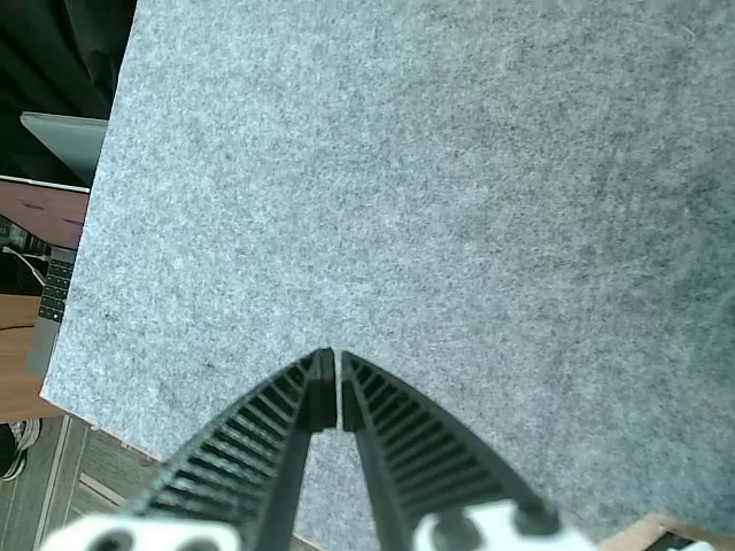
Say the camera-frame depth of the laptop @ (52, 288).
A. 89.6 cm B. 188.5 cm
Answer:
A
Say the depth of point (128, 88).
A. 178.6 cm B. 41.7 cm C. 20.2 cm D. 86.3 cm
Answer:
B
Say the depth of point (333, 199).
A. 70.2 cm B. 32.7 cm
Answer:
B
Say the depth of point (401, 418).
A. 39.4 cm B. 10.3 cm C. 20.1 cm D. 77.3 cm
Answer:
B
